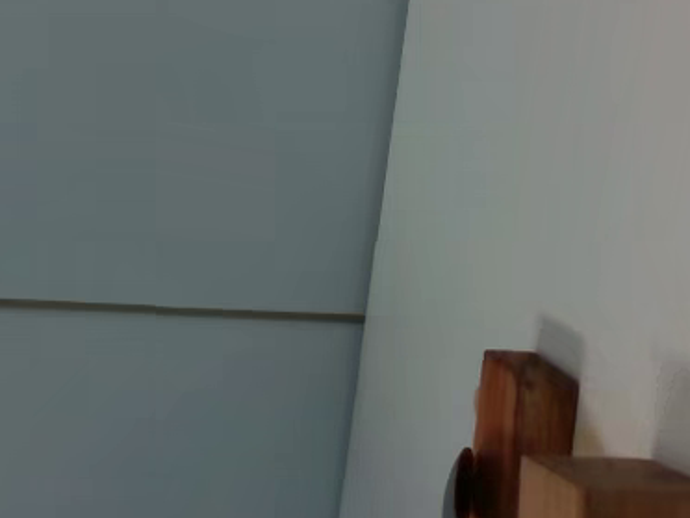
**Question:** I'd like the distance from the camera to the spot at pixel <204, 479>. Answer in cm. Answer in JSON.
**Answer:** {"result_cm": 52.9}

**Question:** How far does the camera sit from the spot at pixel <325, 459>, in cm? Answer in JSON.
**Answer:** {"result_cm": 54.1}

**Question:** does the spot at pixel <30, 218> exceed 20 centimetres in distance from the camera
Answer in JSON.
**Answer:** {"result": true}

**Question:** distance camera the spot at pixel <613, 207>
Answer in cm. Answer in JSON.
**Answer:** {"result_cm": 29.1}

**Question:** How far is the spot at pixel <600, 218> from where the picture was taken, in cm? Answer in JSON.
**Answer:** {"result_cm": 29.8}

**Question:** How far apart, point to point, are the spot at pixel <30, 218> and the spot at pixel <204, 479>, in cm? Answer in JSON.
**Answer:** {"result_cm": 14.9}

